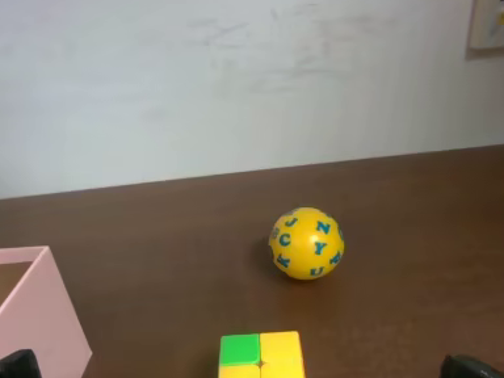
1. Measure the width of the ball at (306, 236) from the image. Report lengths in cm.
6.3
